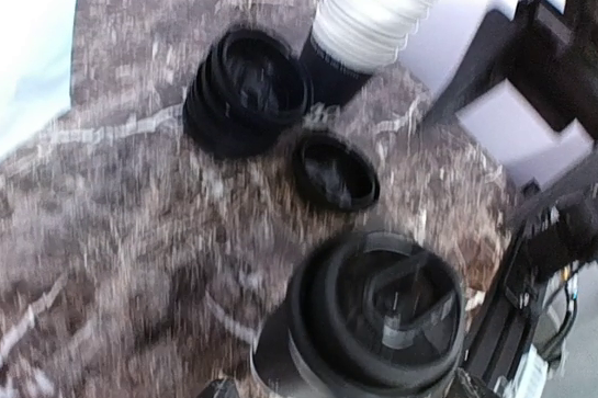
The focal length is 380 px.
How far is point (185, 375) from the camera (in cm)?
20.2
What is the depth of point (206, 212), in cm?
27.4
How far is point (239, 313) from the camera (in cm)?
24.4
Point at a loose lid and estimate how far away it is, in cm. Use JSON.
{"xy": [335, 172], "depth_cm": 36.1}
